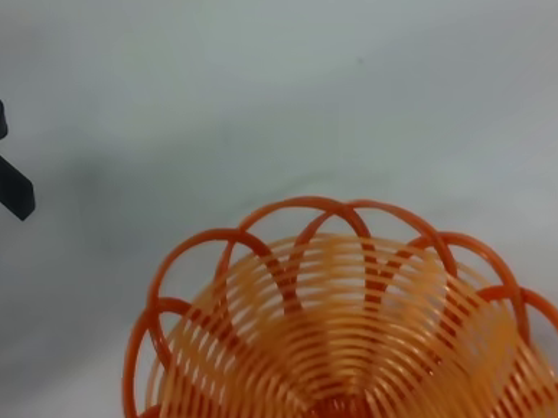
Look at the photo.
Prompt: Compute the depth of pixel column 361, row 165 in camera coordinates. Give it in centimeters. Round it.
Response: 33 centimeters

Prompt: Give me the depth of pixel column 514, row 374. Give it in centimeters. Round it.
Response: 24 centimeters

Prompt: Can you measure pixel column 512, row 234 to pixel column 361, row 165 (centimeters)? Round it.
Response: 6 centimeters

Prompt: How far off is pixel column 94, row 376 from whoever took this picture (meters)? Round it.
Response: 0.29 meters

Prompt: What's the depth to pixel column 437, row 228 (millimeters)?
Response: 306 millimeters

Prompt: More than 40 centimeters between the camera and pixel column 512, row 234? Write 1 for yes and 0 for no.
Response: 0

